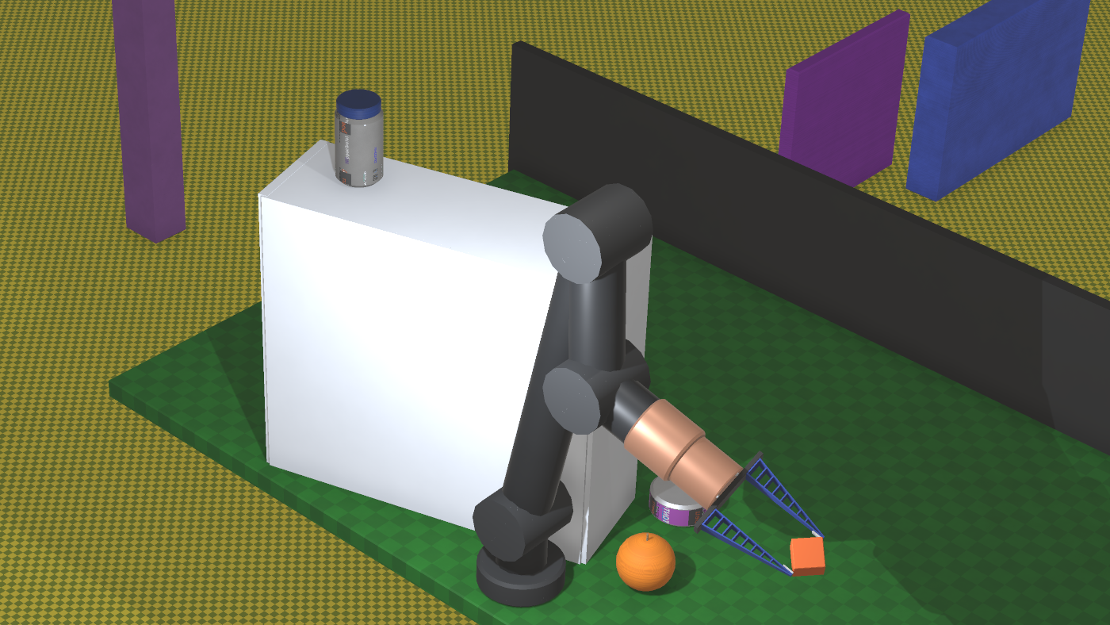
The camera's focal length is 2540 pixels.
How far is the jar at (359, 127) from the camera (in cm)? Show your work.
Real size ≈ 12.3 cm
Edges: (359, 89), (359, 187)
Size in the image = 187 - 89 = 98 px
Distance from the camera = focal length * real size / size in the image = 2540 * 12.3 / 98 = 318.8 cm
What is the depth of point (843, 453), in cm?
346.6
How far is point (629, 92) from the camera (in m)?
3.851
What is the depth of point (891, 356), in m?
3.670
